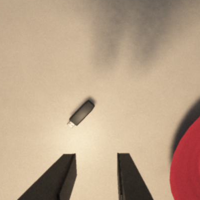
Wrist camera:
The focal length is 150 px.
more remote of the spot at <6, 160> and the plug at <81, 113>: the spot at <6, 160>
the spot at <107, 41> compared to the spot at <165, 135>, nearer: the spot at <107, 41>
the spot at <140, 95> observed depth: 17.1 cm
